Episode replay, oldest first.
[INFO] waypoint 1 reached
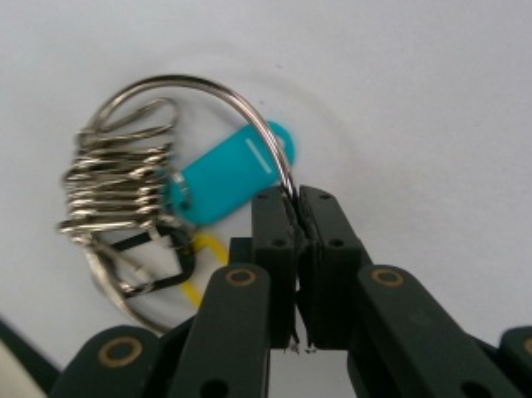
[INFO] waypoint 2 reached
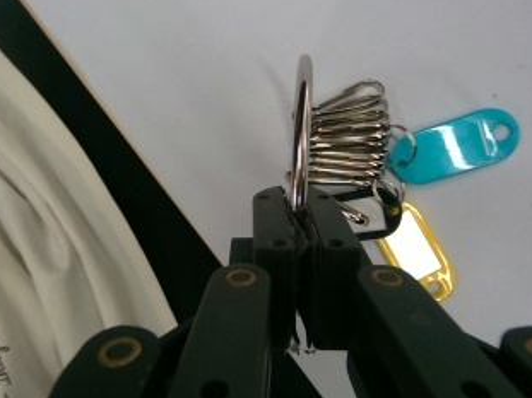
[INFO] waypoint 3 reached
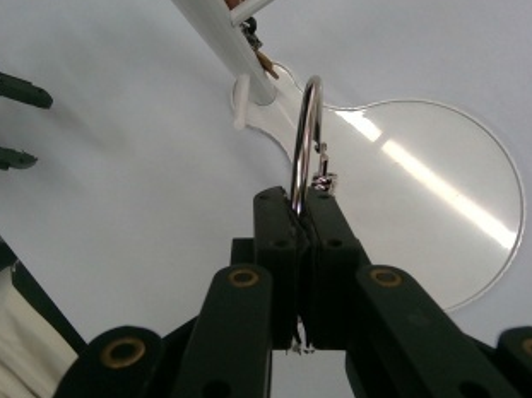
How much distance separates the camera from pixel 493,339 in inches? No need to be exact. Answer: 11 in.
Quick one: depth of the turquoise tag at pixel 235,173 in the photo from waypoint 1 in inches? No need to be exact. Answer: 5 in.
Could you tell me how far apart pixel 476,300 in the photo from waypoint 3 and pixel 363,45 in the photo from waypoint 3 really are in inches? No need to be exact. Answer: 9 in.
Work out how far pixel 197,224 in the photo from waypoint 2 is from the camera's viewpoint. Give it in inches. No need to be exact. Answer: 8 in.
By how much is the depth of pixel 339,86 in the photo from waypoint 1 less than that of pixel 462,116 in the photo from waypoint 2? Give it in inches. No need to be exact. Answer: 1 in.
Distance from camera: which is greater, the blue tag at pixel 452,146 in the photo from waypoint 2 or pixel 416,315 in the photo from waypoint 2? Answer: The blue tag at pixel 452,146 in the photo from waypoint 2.
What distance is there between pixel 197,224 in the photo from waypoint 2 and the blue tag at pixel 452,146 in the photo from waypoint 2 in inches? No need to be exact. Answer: 5 in.
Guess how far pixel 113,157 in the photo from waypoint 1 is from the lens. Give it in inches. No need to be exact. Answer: 5 in.
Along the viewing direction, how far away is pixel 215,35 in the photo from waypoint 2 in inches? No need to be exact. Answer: 7 in.
